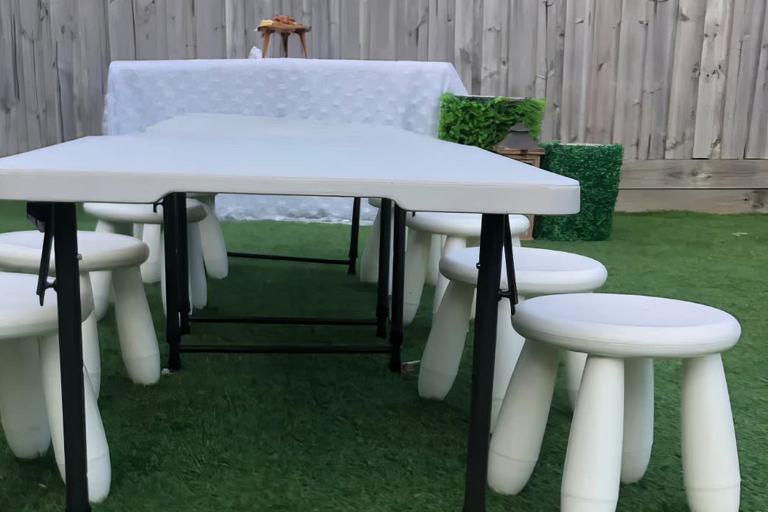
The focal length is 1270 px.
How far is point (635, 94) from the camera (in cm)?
461.9
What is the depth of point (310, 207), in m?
4.276
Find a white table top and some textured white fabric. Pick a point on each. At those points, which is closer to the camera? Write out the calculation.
White table top: pixel (278, 168), depth ≈ 130.2 cm
Textured white fabric: pixel (281, 100), depth ≈ 407.7 cm
Depths: 130.2 < 407.7
Answer: white table top
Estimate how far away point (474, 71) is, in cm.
464.1
